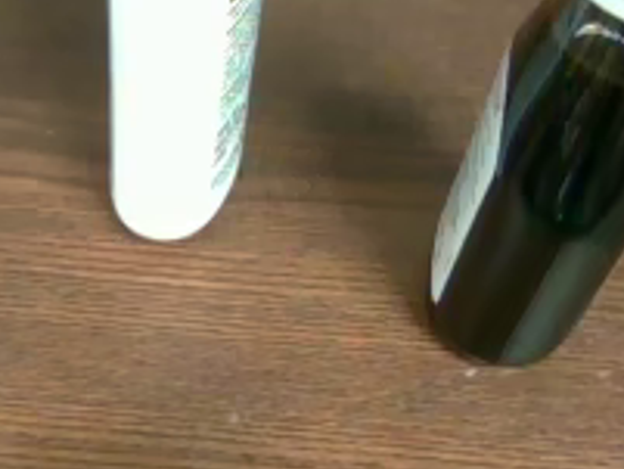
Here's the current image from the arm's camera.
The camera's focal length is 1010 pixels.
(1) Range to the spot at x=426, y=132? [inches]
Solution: 11.1 in.
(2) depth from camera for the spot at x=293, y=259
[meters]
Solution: 0.249 m.
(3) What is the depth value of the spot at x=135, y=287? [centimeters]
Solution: 23.7 cm.
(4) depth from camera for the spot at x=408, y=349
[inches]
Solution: 9.4 in.
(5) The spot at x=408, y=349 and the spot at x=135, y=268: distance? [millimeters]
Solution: 67 mm.
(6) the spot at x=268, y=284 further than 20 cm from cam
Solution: Yes.
